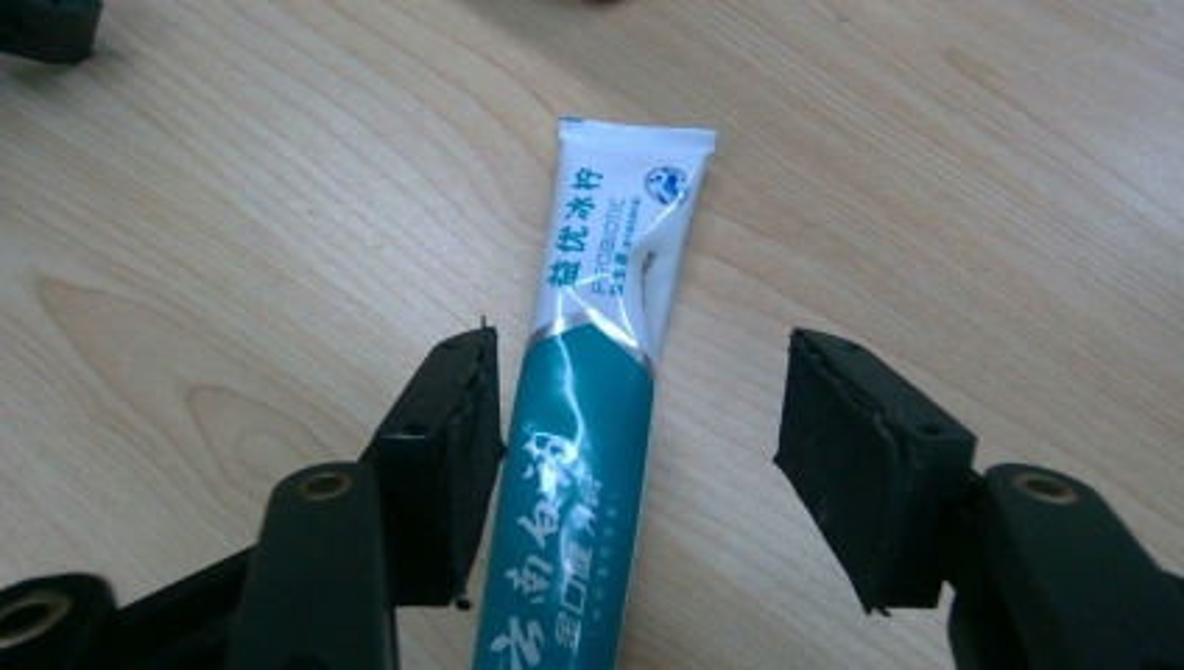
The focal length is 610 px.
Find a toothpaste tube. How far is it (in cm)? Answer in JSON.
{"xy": [629, 166], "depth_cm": 16.8}
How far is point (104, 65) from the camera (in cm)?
18.8
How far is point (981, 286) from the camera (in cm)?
17.8
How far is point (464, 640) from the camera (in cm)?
15.0
